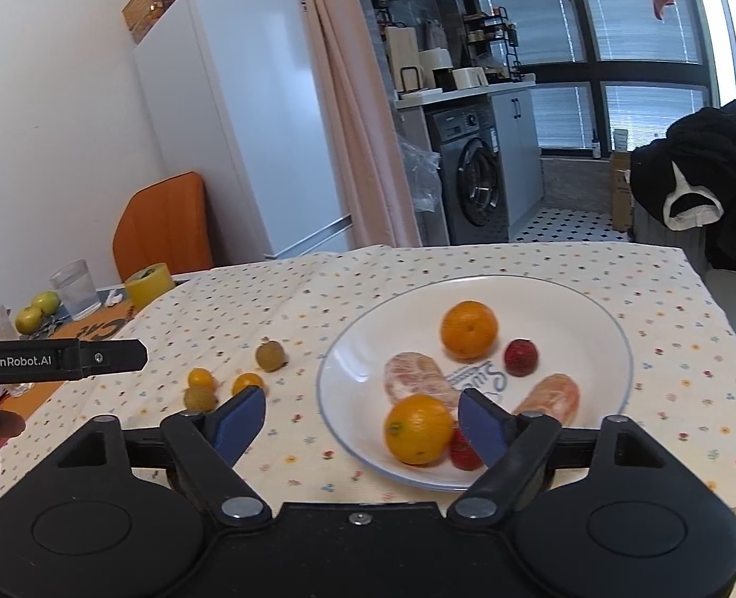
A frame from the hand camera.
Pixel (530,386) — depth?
248 mm
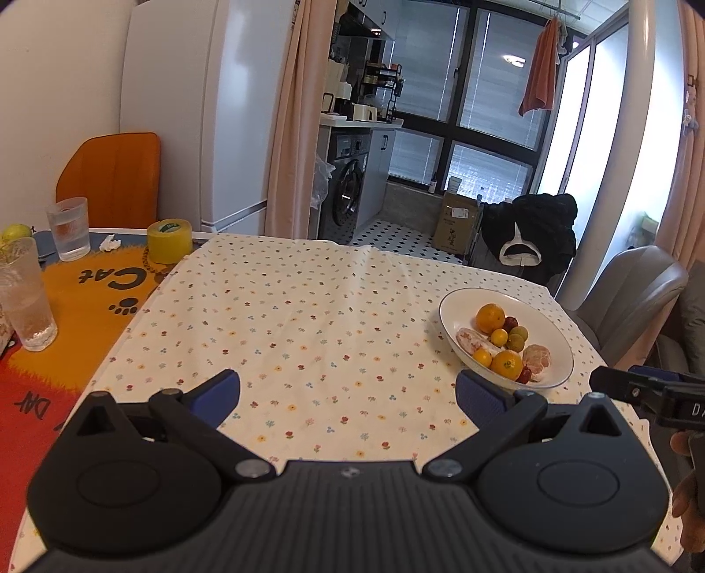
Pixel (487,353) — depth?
360 mm
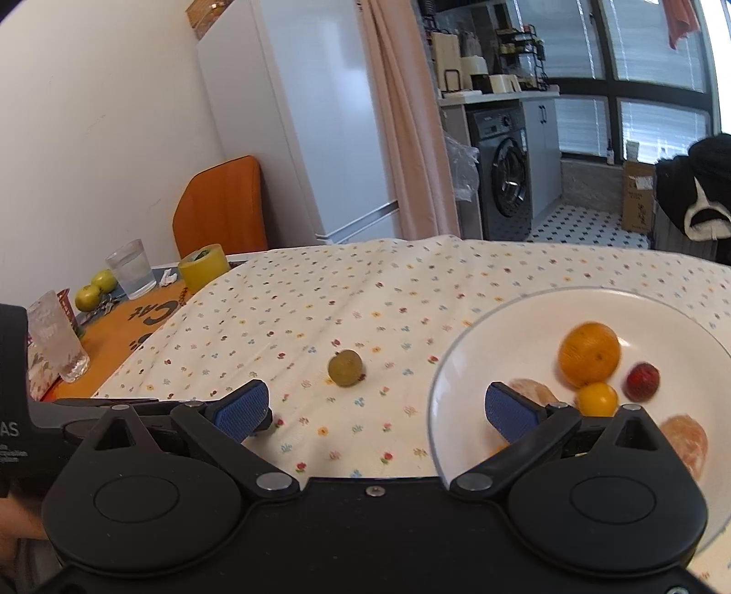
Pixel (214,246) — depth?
499 mm
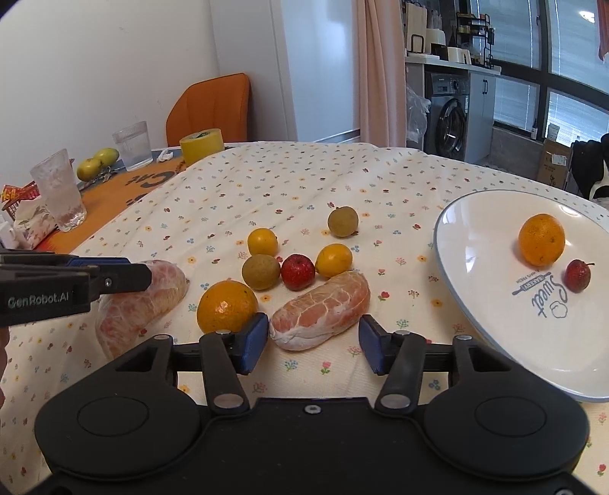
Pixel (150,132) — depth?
1029 mm
